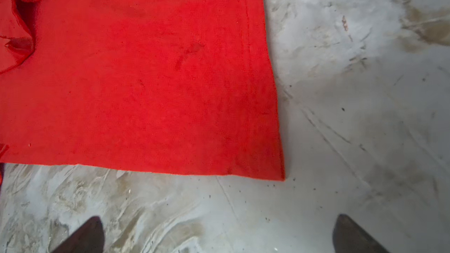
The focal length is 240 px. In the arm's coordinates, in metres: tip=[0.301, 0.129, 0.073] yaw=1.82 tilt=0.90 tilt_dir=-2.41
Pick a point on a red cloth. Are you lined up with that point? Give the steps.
Red cloth: pixel (115, 69)
Where the gripper would land if lowered vertically: (264, 208)
Error right in the image ≈ -0.145 m
Error up in the image ≈ 0.111 m
Image right, in the arm's axes = (cos(yaw), sin(yaw)) = (cos(1.82), sin(1.82)) = (-0.247, 0.969)
Image up, in the arm's axes = (-sin(yaw), cos(yaw)) = (-0.969, -0.247)
Move = error right * image right + error up * image up = -0.145 * (-0.247, 0.969) + 0.111 * (-0.969, -0.247) = (-0.072, -0.168) m
Goal = tip + move = (0.301, 0.129) + (-0.072, -0.168) = (0.229, -0.039) m
Length of the move = sqrt((-0.072)^2 + (-0.168)^2) = 0.183 m
Lined up (within 0.02 m)? 0.183 >= 0.02, so no
